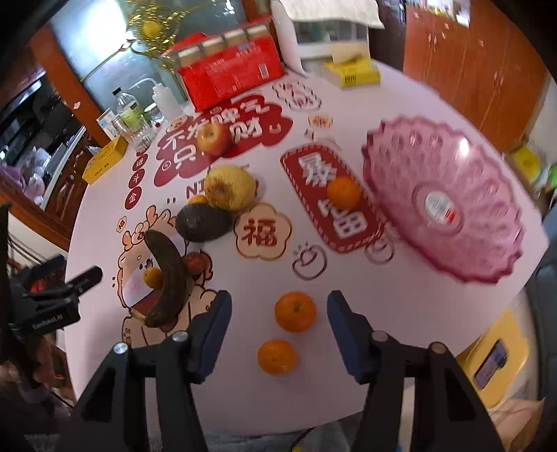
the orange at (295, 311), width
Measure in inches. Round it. 2
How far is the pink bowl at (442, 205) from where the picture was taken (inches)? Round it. 10
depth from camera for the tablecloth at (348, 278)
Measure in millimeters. 242
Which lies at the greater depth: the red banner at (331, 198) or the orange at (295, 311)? red banner
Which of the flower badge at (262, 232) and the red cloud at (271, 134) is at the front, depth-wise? flower badge
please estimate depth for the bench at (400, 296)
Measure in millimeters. 219
